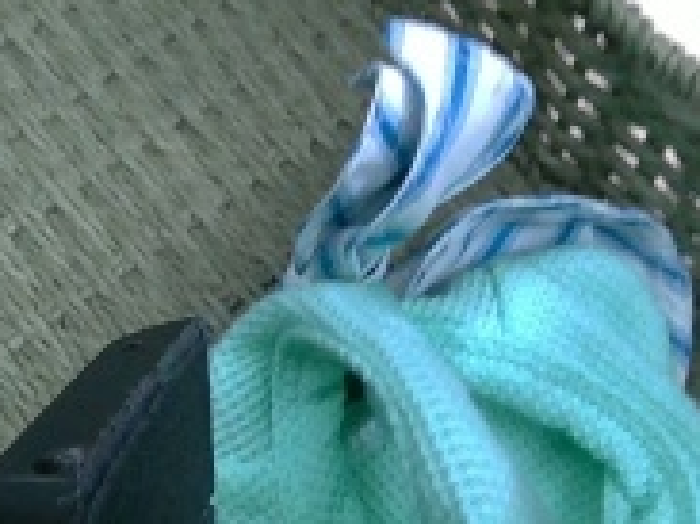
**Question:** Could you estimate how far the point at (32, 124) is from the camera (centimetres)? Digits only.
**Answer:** 22.8

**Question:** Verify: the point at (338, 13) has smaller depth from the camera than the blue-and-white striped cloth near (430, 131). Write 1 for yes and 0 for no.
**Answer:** 0

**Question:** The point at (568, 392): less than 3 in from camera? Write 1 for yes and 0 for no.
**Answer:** 0

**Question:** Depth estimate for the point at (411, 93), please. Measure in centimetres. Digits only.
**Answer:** 14.6

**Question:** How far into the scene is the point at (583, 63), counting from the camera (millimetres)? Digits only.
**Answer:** 167

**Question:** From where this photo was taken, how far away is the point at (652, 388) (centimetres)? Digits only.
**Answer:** 15.6

